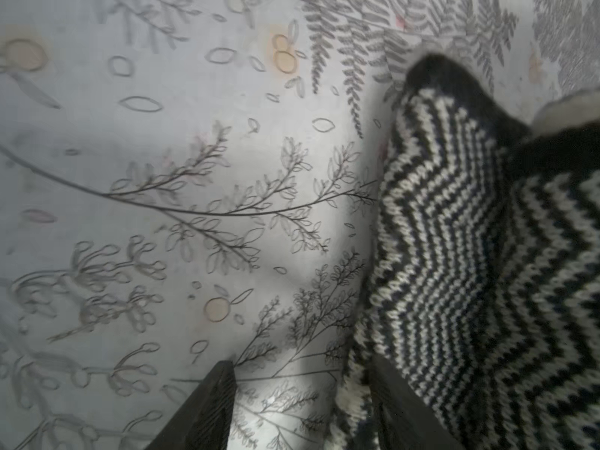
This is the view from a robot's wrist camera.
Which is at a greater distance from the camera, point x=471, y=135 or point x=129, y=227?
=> Point x=471, y=135.
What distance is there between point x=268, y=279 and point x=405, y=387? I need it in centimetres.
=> ~5.6 centimeters.
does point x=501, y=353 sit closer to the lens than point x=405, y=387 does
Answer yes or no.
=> No.
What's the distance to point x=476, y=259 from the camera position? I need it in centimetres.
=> ~11.6 centimeters.
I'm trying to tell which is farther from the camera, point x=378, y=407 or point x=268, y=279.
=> Point x=268, y=279.
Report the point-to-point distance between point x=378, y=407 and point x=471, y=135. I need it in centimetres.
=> ~10.5 centimeters.
